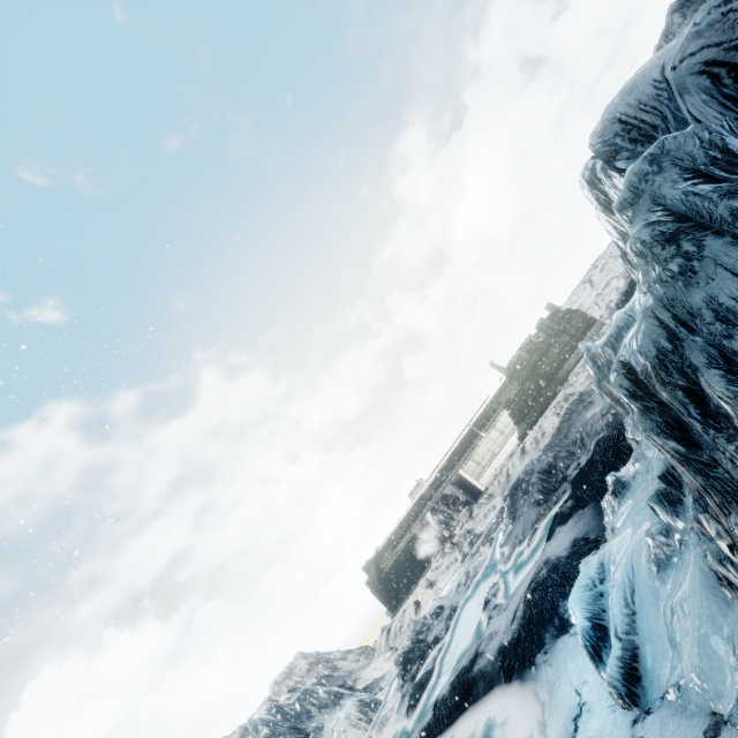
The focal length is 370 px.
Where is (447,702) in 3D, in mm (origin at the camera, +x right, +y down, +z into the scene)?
(2435, 10291, 11375)

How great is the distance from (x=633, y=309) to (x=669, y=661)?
560 centimetres

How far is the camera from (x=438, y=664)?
16047mm

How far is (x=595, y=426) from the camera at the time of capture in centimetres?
1566

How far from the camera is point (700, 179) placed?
12.0 ft

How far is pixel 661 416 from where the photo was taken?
3.94 m

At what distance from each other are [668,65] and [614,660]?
8041 mm

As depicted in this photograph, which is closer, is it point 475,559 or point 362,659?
point 475,559

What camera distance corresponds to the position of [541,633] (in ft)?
29.4

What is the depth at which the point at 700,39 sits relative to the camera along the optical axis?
3.37m

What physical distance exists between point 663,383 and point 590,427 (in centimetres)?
1445

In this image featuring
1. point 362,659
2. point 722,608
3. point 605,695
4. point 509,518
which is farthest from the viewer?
point 362,659

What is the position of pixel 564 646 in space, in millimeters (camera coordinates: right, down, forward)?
(4262, 6048, 8047)

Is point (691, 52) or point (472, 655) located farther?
point (472, 655)

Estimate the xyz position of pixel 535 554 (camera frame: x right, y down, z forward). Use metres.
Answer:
(6.64, 7.37, 14.70)

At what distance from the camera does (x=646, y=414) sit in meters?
4.07

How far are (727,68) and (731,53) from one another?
14cm

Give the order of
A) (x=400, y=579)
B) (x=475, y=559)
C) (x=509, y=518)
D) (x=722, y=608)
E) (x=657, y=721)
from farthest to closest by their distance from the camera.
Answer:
(x=400, y=579) > (x=475, y=559) > (x=509, y=518) > (x=657, y=721) > (x=722, y=608)

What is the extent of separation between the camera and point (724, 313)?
3.24m

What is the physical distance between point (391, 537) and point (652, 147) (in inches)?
1516

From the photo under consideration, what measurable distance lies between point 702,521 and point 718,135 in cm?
411

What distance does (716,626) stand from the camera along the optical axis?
4.39m

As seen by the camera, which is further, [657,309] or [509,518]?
[509,518]
